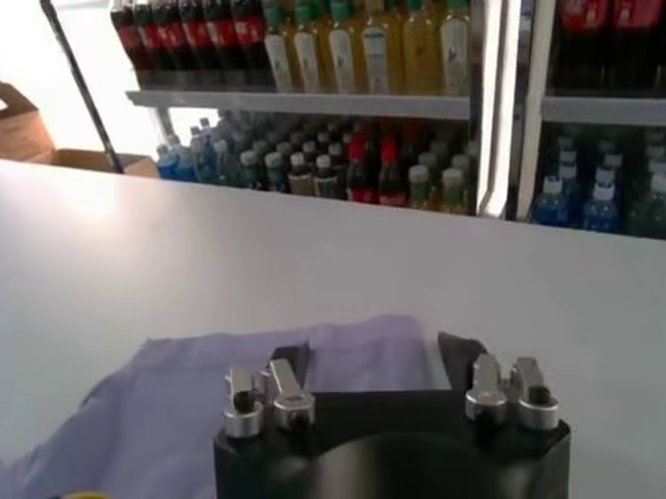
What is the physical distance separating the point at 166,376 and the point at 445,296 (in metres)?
0.157

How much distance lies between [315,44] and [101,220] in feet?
1.996

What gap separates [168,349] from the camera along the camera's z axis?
0.843 ft

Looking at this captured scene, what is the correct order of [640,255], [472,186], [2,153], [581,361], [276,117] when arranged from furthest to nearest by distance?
[2,153] → [276,117] → [472,186] → [640,255] → [581,361]

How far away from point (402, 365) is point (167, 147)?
1205 millimetres

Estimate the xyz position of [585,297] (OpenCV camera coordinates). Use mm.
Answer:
(137, 26, 234)

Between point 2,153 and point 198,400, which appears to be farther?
point 2,153

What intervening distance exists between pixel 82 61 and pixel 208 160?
4.925 ft

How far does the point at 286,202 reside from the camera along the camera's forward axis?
0.379m

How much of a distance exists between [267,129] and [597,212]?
81.3cm

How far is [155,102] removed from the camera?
44.83 inches

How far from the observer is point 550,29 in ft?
2.097

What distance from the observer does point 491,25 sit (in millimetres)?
573

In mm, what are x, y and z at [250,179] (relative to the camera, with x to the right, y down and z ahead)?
(-198, -169, 1109)

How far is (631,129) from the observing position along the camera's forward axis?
32.74 inches

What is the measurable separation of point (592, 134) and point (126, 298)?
0.899 meters

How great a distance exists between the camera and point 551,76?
0.691 meters

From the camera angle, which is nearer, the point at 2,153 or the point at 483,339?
the point at 483,339

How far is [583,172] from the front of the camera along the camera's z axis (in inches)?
32.42

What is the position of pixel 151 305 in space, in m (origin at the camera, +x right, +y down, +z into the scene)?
(-0.114, 0.036, 0.292)

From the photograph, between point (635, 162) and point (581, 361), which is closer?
point (581, 361)

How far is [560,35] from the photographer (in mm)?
659

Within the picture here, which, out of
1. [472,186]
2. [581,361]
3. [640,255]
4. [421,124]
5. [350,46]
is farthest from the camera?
[421,124]
